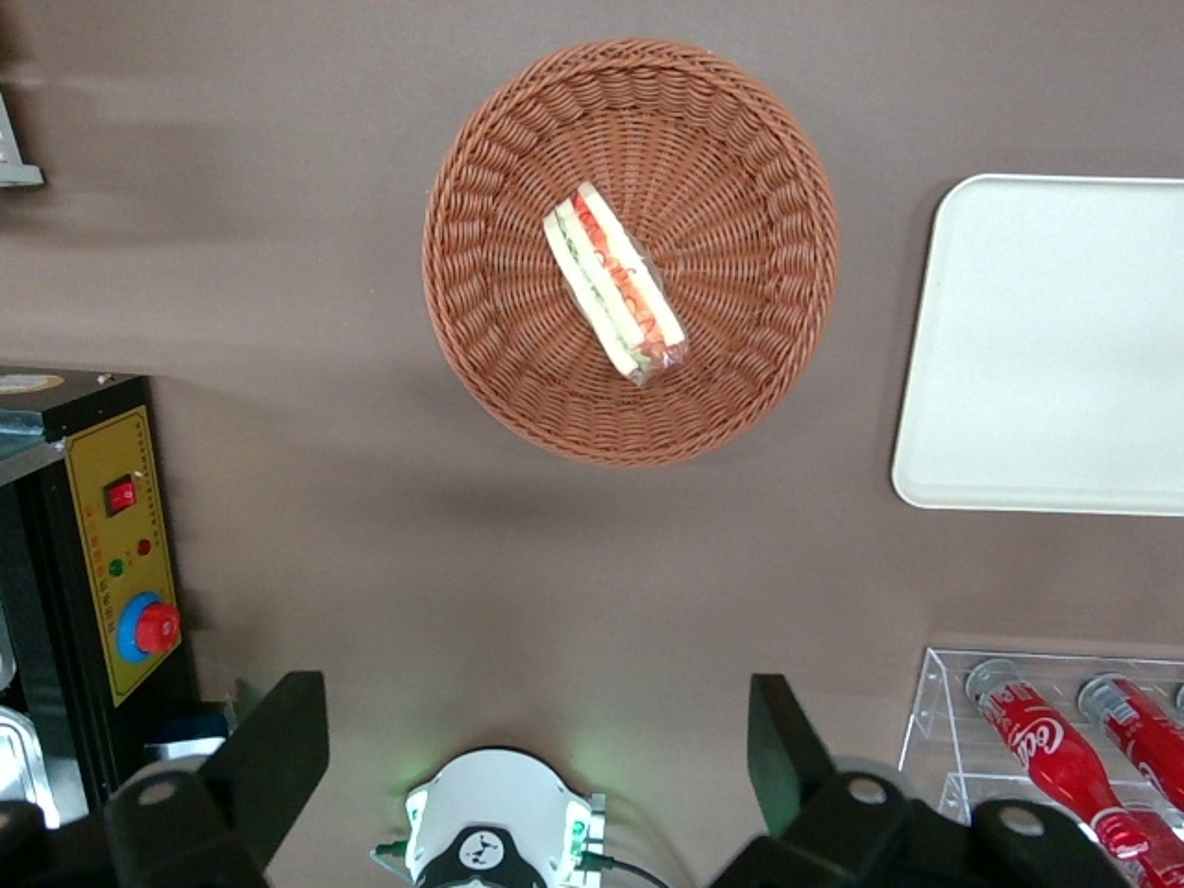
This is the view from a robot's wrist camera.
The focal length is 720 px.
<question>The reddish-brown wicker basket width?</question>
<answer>28.9 cm</answer>
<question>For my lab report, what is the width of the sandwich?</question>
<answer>5.2 cm</answer>
